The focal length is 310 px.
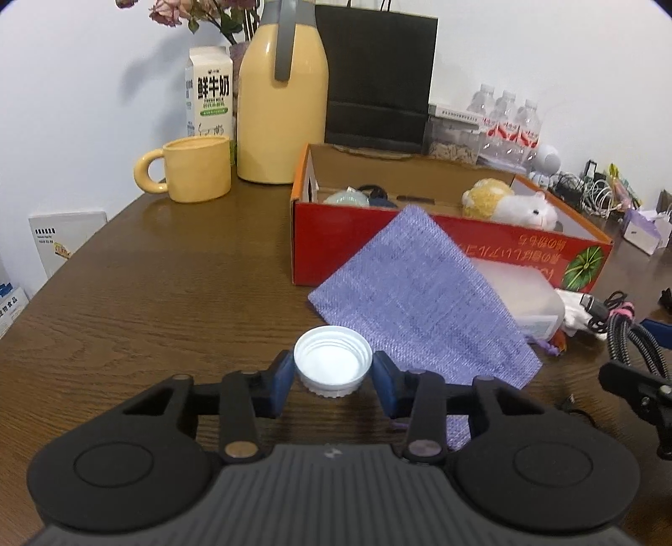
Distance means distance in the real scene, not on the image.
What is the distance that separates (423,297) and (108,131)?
0.856 metres

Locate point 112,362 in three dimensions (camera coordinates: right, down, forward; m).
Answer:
(-0.144, 0.053, 0.162)

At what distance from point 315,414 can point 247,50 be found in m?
0.469

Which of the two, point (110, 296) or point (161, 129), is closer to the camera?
point (110, 296)

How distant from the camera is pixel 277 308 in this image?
222mm

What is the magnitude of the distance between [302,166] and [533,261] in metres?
0.227

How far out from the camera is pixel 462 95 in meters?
0.581

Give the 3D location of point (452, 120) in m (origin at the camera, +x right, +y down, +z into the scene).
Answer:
(0.214, -0.290, 0.485)

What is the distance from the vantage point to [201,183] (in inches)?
14.49

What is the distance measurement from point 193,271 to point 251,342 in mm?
101

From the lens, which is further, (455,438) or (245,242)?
(245,242)

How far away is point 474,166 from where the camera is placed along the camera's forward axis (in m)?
0.407

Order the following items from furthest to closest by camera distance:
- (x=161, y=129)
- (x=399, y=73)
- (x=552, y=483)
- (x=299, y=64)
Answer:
1. (x=161, y=129)
2. (x=399, y=73)
3. (x=299, y=64)
4. (x=552, y=483)

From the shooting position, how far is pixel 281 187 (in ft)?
1.432

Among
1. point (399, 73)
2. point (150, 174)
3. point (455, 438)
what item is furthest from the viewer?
point (150, 174)

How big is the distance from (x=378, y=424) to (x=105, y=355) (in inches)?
7.07

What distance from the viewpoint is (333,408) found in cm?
15.9

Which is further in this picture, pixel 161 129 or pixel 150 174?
pixel 150 174

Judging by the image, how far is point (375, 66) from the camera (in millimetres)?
467

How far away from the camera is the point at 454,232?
0.217 m

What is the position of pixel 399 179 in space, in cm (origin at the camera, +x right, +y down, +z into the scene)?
(9.2, -14.2, 41.9)

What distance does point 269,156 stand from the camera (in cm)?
41.9

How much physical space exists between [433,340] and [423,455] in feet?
0.435
